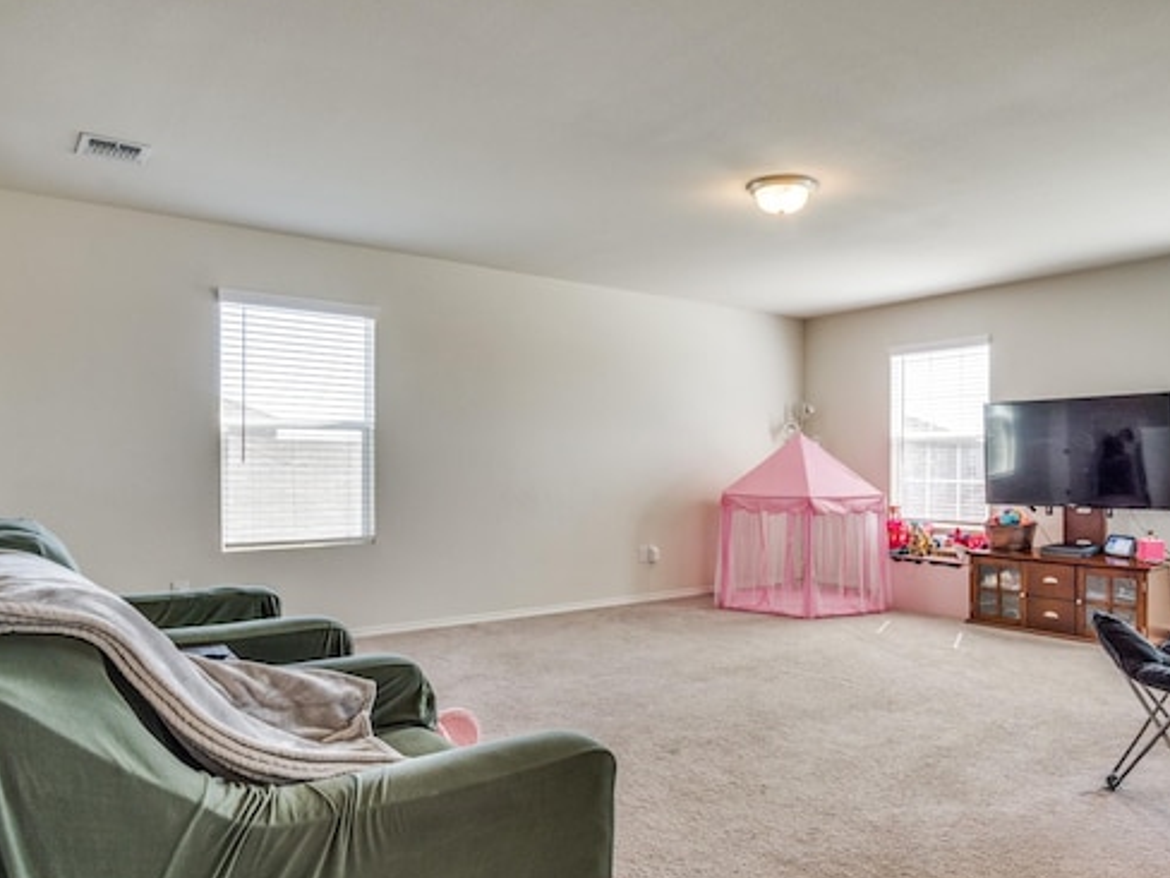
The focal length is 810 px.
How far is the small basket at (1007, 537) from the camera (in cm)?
553.9
